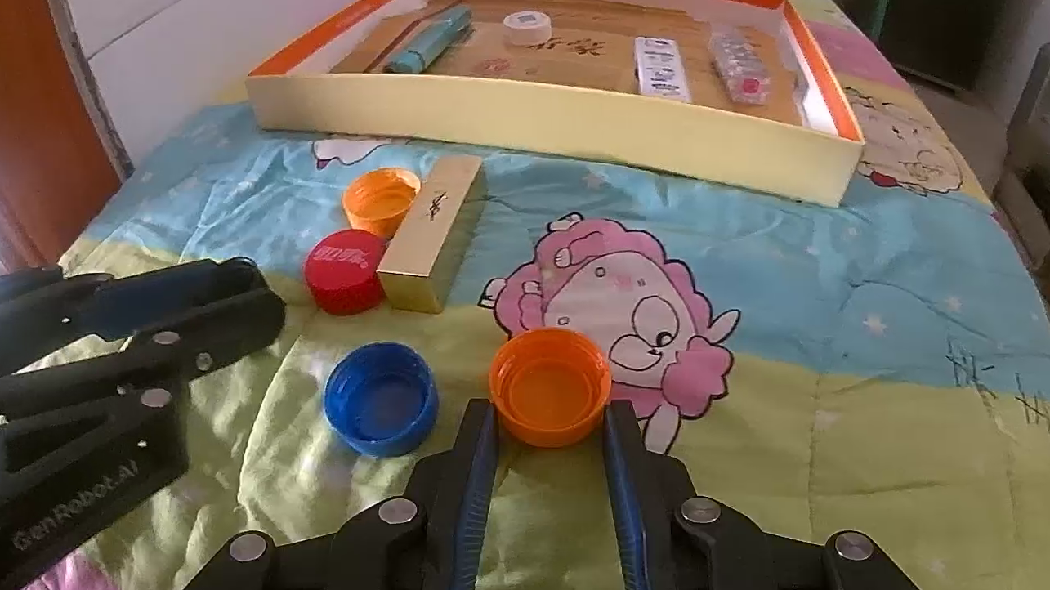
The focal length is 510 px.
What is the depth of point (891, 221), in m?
0.187
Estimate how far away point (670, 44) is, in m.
0.262
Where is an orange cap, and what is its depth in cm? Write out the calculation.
Pixel: (549, 386)
Opposite edges: (489, 388), (611, 388)
Span in pixels = 611 - 489 = 122 px
Real span ≈ 3.1 cm
Depth = focal length × real span / span in pixels = 510 × 3.1 / 122 = 13.0 cm
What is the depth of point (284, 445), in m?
0.124
